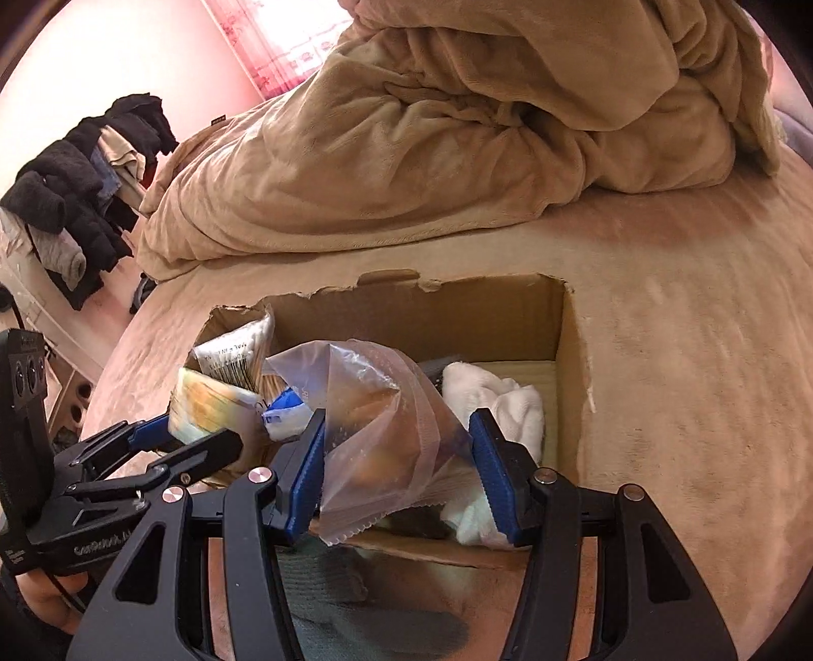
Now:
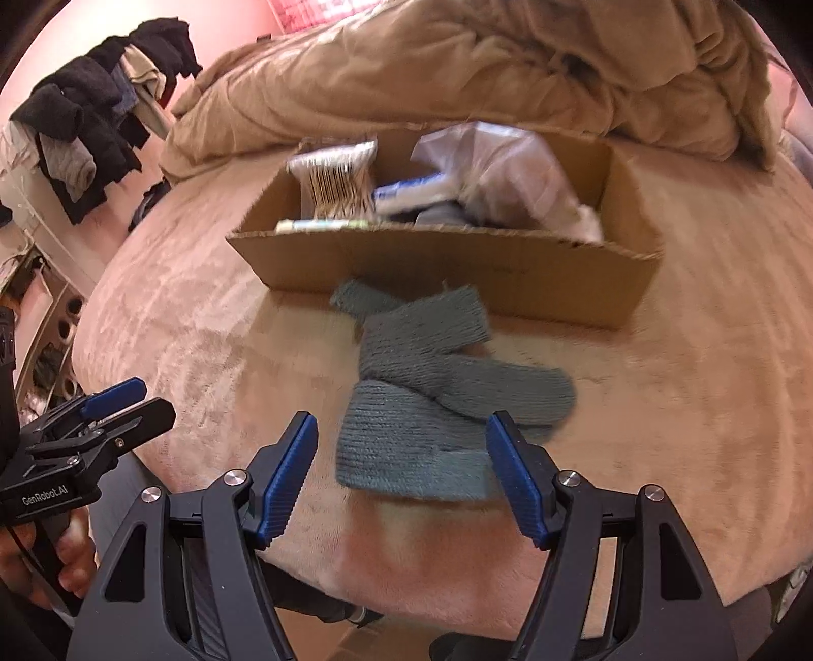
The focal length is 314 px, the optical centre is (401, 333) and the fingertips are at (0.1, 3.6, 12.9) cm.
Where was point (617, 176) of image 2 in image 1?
[567, 334]
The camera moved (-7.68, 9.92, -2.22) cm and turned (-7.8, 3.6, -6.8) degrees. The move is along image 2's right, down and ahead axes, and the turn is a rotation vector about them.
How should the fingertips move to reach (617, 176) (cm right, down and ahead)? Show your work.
Same point in image 1: (567, 334)
Lens distortion: too large to triangulate
Depth ≈ 15.6 cm
Right of the camera ≈ 14.6 cm
Down from the camera ≈ -10.6 cm
From the fingertips = (right, down, depth) - fingertips = (14.6, -10.6, 15.6) - (0.1, 3.6, 12.9) = (14.5, -14.2, 2.7) cm
Between the fingers? no
